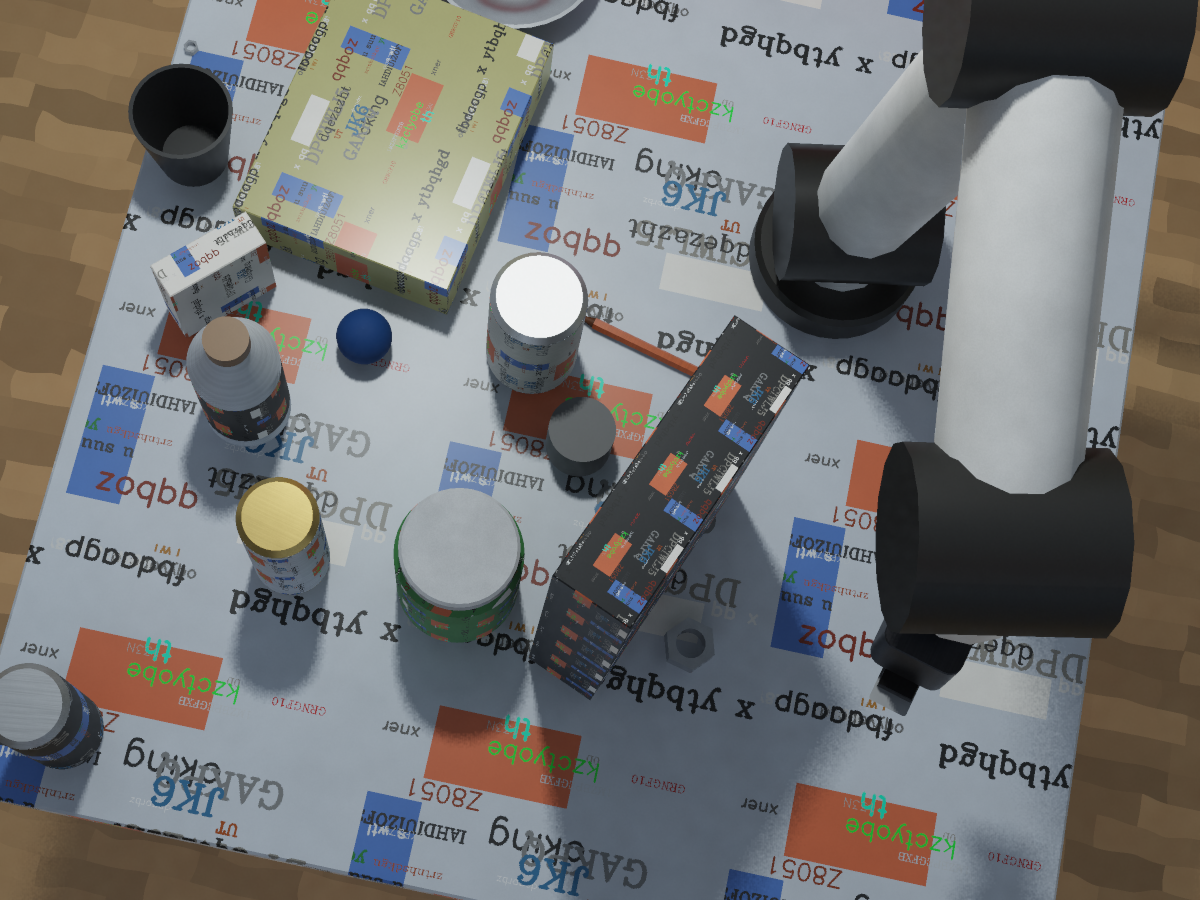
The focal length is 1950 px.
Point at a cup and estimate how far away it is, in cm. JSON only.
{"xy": [183, 122], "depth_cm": 143.7}
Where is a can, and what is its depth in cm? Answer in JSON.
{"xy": [283, 535], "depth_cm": 123.7}
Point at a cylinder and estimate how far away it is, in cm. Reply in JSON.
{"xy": [580, 436], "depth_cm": 136.5}
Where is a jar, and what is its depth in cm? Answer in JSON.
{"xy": [458, 564], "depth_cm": 125.0}
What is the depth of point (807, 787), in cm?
135.7
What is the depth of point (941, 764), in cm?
136.8
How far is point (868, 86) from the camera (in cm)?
149.8
